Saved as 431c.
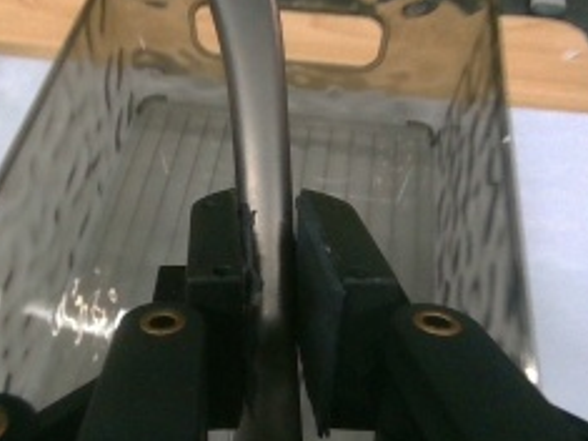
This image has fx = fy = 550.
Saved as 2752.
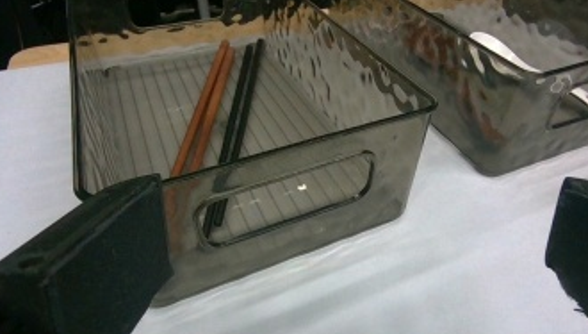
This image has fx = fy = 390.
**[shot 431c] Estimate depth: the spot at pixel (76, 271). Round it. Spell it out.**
twenty-two centimetres

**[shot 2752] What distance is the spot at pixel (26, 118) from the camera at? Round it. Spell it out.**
thirty-one centimetres

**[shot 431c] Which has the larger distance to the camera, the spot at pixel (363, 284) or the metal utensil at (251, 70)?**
the metal utensil at (251, 70)

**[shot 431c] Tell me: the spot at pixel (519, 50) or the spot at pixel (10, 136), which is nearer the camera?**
the spot at pixel (10, 136)

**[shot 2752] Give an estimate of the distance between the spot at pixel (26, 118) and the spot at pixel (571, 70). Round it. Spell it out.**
thirty-seven centimetres

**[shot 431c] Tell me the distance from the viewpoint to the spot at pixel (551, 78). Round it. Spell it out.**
thirty-two centimetres

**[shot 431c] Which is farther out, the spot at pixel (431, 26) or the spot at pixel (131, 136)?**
the spot at pixel (131, 136)

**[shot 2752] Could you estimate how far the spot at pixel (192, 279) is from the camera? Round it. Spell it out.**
eighteen centimetres

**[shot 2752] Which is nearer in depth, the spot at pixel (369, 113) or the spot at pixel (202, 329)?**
the spot at pixel (202, 329)

